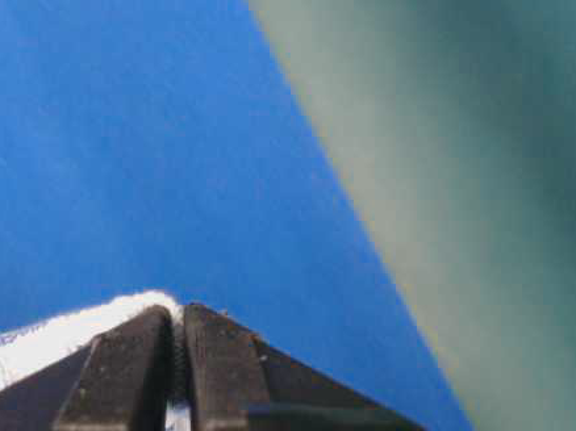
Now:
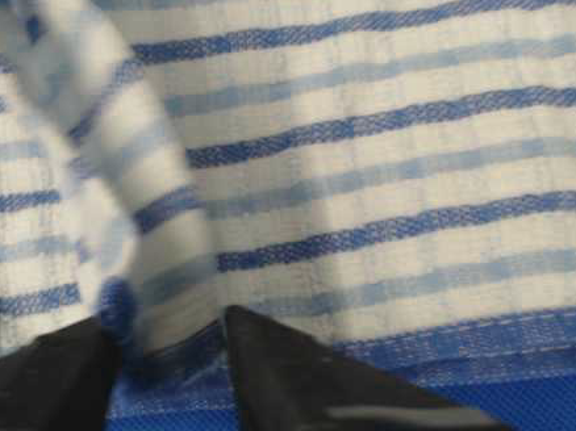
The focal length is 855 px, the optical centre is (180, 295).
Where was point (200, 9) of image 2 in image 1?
out of view
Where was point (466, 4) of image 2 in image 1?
out of view
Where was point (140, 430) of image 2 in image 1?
out of view
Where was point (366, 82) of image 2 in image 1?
out of view
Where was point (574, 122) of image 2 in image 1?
out of view
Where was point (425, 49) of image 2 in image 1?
out of view
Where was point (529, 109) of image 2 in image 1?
out of view
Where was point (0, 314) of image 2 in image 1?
out of view
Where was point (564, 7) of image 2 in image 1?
out of view
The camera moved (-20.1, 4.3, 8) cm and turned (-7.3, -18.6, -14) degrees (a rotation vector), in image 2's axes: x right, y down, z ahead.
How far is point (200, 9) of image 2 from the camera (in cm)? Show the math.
In image 1: out of view, so can't triangulate
Depth ≈ 21.9 cm
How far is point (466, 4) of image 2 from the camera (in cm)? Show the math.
In image 1: out of view, so can't triangulate
Depth ≈ 20.9 cm
